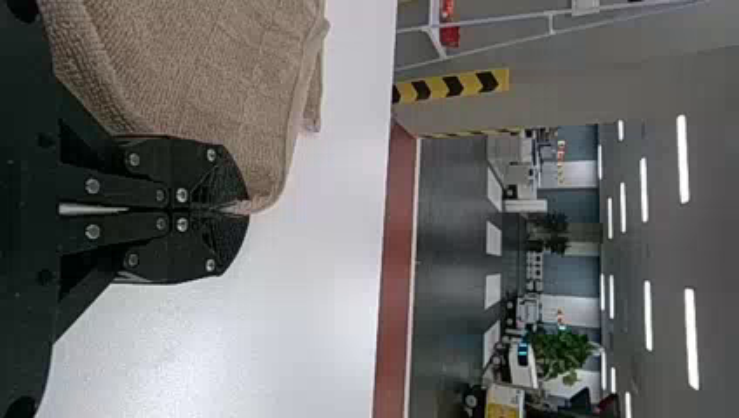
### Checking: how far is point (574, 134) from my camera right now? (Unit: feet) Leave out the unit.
46.3

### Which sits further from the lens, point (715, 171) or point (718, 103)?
point (715, 171)

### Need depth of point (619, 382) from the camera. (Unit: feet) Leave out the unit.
31.4

